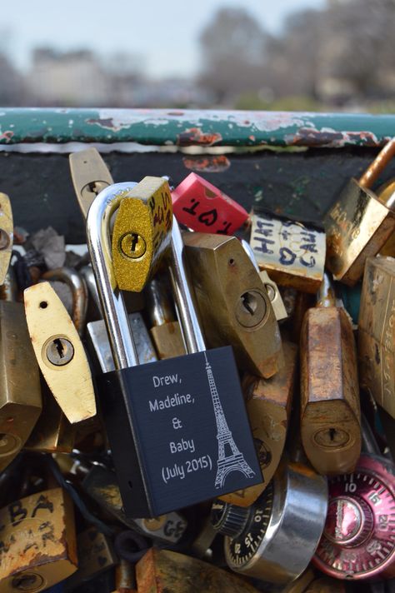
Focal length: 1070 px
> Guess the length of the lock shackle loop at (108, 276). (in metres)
0.063
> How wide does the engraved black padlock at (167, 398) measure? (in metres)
0.047
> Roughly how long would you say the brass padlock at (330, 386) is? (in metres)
0.073
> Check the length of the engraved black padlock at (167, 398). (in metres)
0.110
